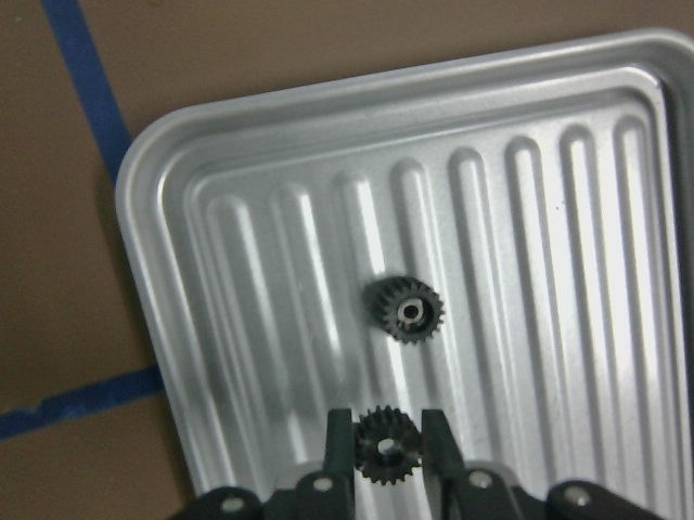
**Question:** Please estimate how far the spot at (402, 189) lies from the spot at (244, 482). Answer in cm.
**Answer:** approximately 11.5 cm

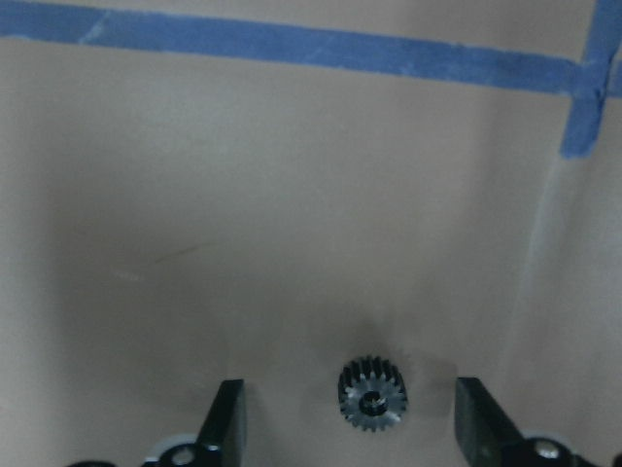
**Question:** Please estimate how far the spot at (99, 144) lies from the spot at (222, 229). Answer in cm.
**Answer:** approximately 4.4 cm

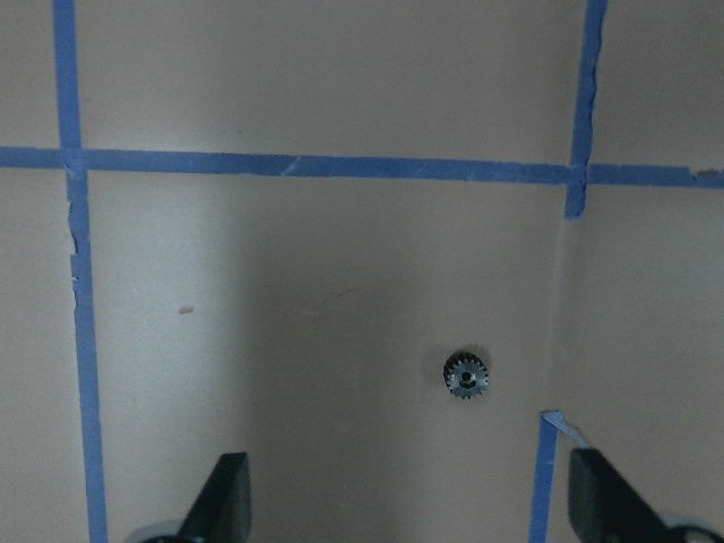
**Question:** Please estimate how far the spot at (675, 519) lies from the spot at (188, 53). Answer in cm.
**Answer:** approximately 35.2 cm

